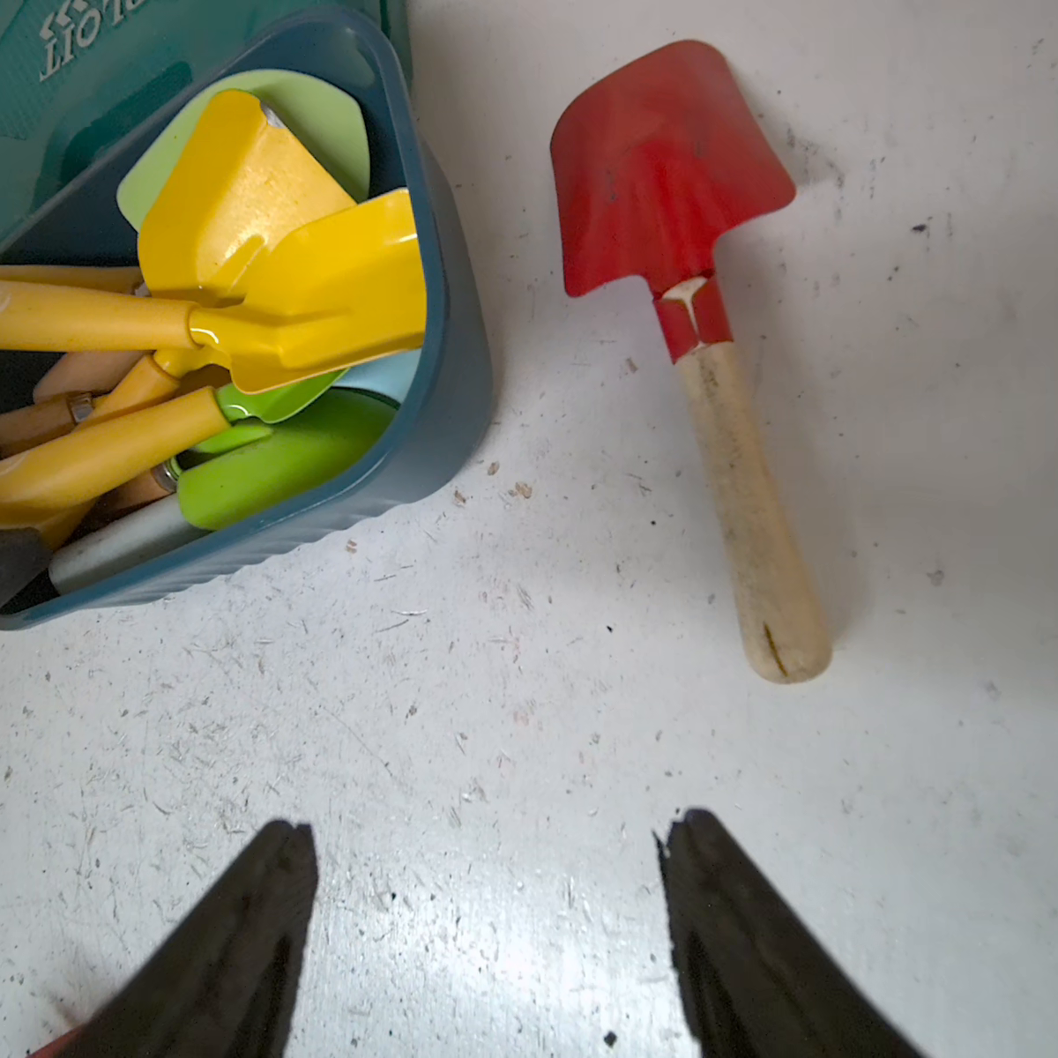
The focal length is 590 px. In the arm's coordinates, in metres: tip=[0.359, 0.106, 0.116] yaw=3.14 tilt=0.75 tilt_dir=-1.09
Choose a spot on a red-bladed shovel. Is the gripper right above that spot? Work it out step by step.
Red-bladed shovel: at (670, 170)
Where the gripper would land: (611, 744)
Offset right in the picture: about 0.030 m
Offset up in the picture: about 0.164 m
Picture right, in the arm's axes = (cos(yaw), sin(yaw)) = (cos(3.14), sin(3.14)) = (-1.000, 0.002)
Picture up, in the arm's axes = (-sin(yaw), cos(yaw)) = (-0.002, -1.000)
Move = offset right * picture right + offset up * picture up = 0.030 * (-1.000, 0.002) + 0.164 * (-0.002, -1.000) = (-0.030, -0.164) m
New position = tip + move = (0.359, 0.106) + (-0.030, -0.164) = (0.329, -0.058) m
Distance to move = sqrt((-0.030)^2 + (-0.164)^2) = 0.167 m
Lined up (within 0.02 m)? 0.167 >= 0.02, so no
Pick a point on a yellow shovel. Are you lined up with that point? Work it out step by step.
Yellow shovel: at (330, 310)
Where the gripper would land: (611, 744)
Offset right in the picture: about -0.092 m
Offset up in the picture: about 0.144 m
Picture right, in the arm's axes = (cos(yaw), sin(yaw)) = (cos(3.14), sin(3.14)) = (-1.000, 0.002)
Picture up, in the arm's axes = (-sin(yaw), cos(yaw)) = (-0.002, -1.000)
Move = offset right * picture right + offset up * picture up = -0.092 * (-1.000, 0.002) + 0.144 * (-0.002, -1.000) = (0.092, -0.144) m
New position = tip + move = (0.359, 0.106) + (0.092, -0.144) = (0.451, -0.038) m
Distance to move = sqrt(0.092^2 + (-0.144)^2) = 0.171 m
Lined up (within 0.02 m)? 0.171 >= 0.02, so no
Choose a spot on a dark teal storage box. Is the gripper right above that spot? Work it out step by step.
Dark teal storage box: at (324, 41)
Where the gripper would land: (611, 744)
Offset right in the picture: about -0.078 m
Offset up in the picture: about 0.220 m
Picture right, in the arm's axes = (cos(yaw), sin(yaw)) = (cos(3.14), sin(3.14)) = (-1.000, 0.002)
Picture up, in the arm's axes = (-sin(yaw), cos(yaw)) = (-0.002, -1.000)
Move = offset right * picture right + offset up * picture up = -0.078 * (-1.000, 0.002) + 0.220 * (-0.002, -1.000) = (0.078, -0.220) m
New position = tip + move = (0.359, 0.106) + (0.078, -0.220) = (0.437, -0.114) m
Distance to move = sqrt(0.078^2 + (-0.220)^2) = 0.233 m
Lined up (within 0.02 m)? 0.233 >= 0.02, so no
